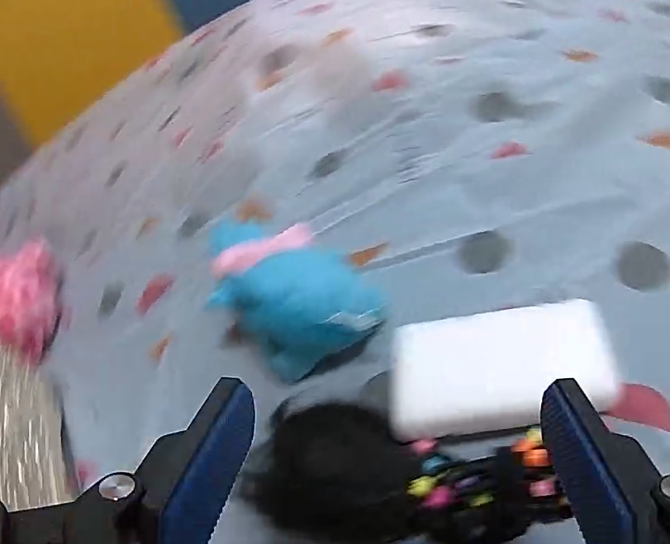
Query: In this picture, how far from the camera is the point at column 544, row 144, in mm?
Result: 318 mm
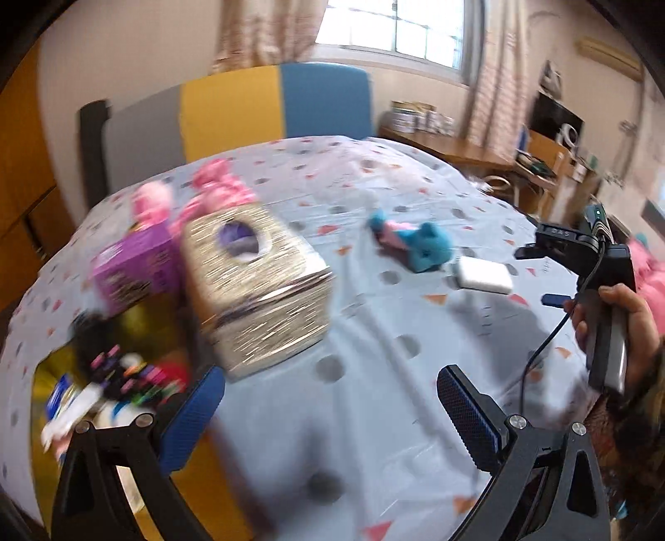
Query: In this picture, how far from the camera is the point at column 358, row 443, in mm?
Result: 201 mm
